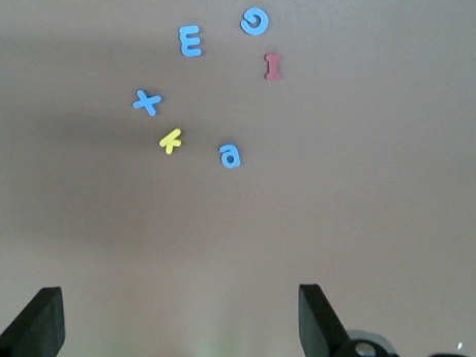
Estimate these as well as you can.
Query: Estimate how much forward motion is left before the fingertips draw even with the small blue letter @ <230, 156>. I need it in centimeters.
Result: about 38.3 centimetres
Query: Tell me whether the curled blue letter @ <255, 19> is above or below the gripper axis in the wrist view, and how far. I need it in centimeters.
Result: up 17.4 centimetres
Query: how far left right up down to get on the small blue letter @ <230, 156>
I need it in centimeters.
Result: right 4.4 centimetres, up 0.0 centimetres
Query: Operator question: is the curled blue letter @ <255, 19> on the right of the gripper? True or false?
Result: true
